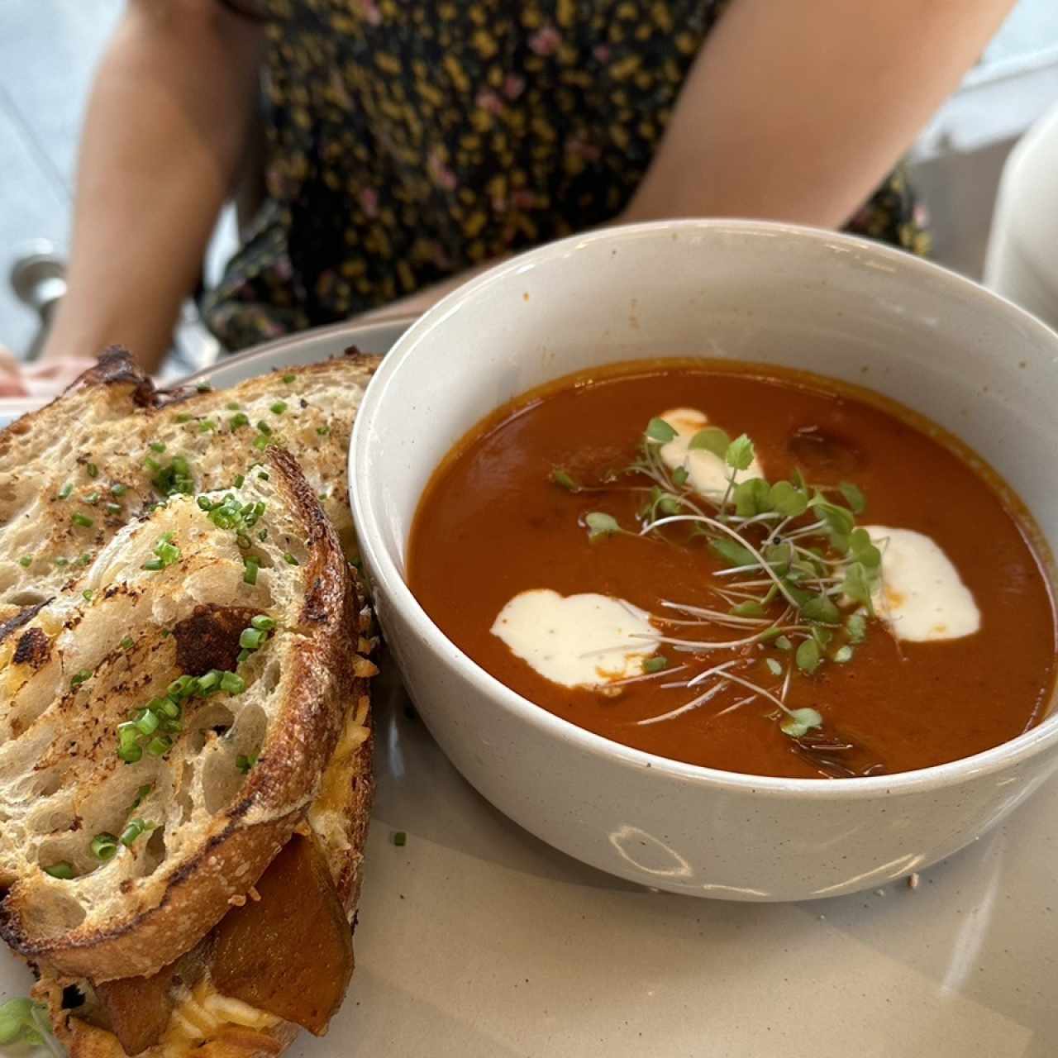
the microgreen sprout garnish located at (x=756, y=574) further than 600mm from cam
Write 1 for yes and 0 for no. 0
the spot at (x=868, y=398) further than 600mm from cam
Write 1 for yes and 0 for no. 0
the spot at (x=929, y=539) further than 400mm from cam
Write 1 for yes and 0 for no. 0
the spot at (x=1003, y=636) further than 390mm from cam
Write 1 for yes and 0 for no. 0
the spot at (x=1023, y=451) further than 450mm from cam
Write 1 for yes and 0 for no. 0
